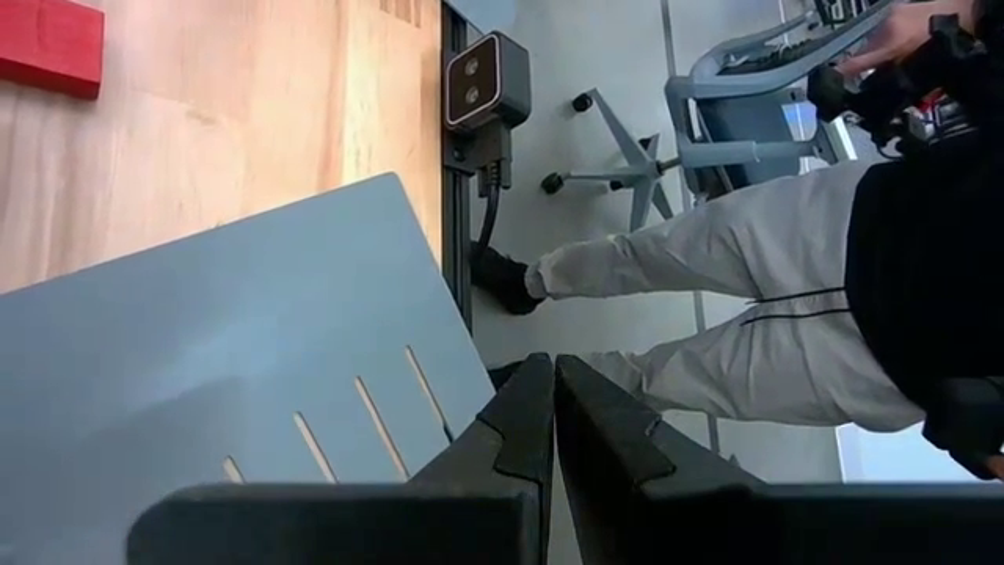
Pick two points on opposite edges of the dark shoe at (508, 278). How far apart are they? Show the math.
Actual size ~ 11.5 cm
Opposite edges: (494, 297), (520, 263)
Apparent size = sqrt((520 - 494)**2 + (297 - 263)**2) = 43 px
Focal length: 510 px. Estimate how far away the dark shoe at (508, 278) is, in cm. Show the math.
Distance = focal length * actual size / apparent size = 510 * 11.5 / 43 = 136.4 cm
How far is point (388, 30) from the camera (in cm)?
29.3
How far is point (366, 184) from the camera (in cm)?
26.6
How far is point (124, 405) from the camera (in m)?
0.184
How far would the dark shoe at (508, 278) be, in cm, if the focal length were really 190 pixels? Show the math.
Distance = focal length * actual size / apparent size = 190 * 11.5 / 43 = 50.8 cm
